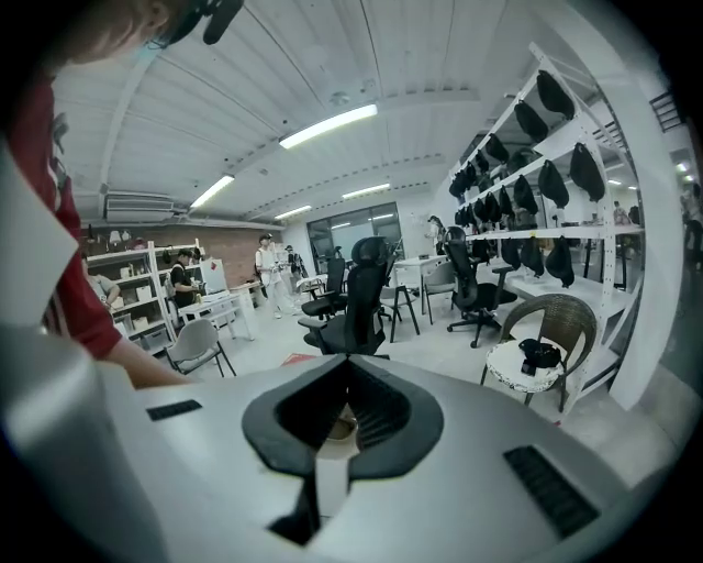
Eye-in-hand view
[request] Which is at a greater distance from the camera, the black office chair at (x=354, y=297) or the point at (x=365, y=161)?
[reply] Farther: the point at (x=365, y=161)
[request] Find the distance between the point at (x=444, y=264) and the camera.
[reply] 1.72 metres or so.
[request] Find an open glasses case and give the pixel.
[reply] This photo doesn't show any open glasses case.
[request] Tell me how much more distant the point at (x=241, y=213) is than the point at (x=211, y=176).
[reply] Roughly 2.14 metres.
